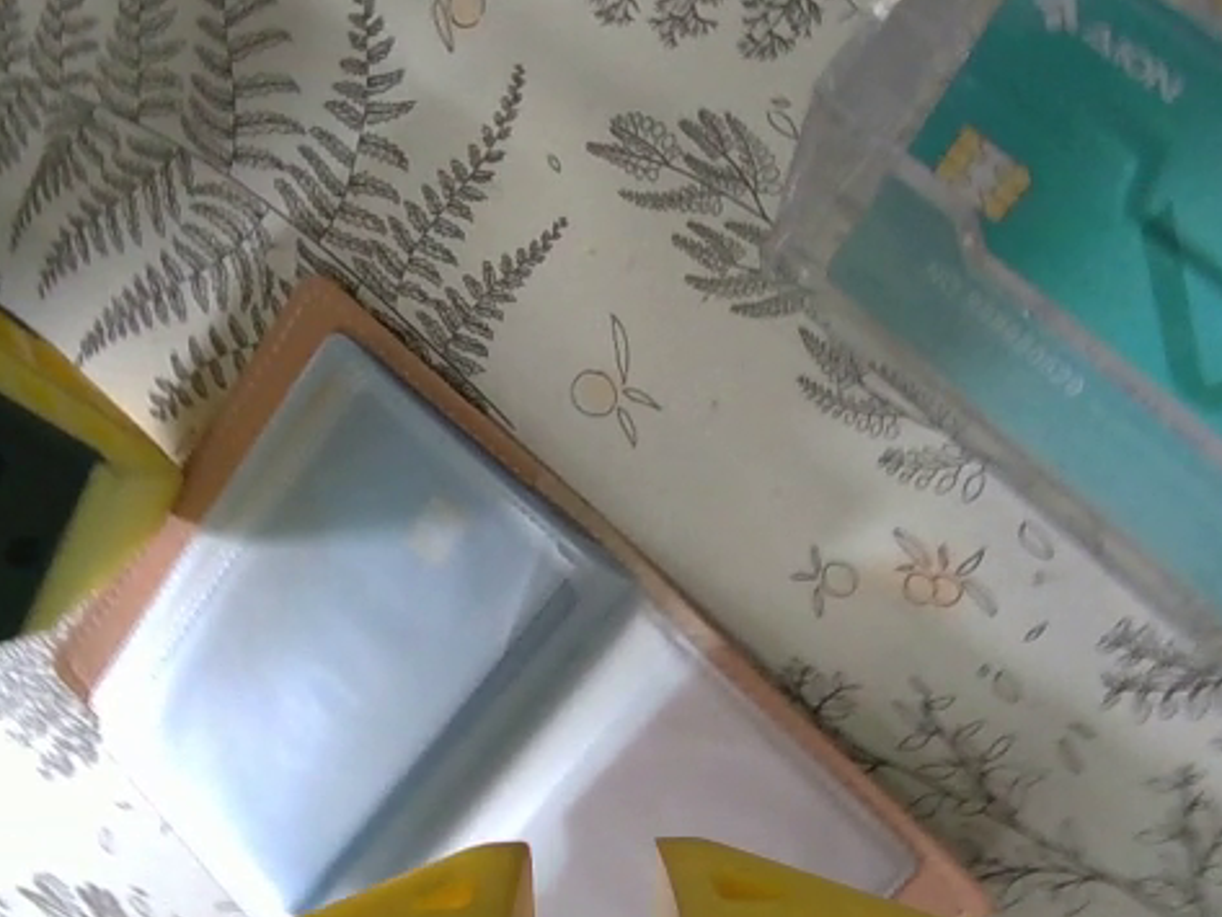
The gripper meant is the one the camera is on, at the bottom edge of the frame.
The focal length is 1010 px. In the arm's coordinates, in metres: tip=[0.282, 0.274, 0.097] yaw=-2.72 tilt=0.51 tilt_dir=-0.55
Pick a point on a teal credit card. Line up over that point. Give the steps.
Teal credit card: pixel (1197, 220)
Where the gripper would land: (733, 700)
Offset right in the image ≈ 0.060 m
Offset up in the image ≈ 0.066 m
Image right, in the arm's axes = (cos(yaw), sin(yaw)) = (cos(-2.72), sin(-2.72)) = (-0.912, -0.409)
Image up, in the arm's axes = (-sin(yaw), cos(yaw)) = (0.409, -0.912)
Move = offset right * image right + offset up * image up = 0.060 * (-0.912, -0.409) + 0.066 * (0.409, -0.912) = (-0.028, -0.085) m
Target = tip + move = (0.282, 0.274) + (-0.028, -0.085) = (0.254, 0.189) m
Distance to move = sqrt((-0.028)^2 + (-0.085)^2) = 0.089 m
Lined up already (within 0.02 m)? 0.089 >= 0.02, so no
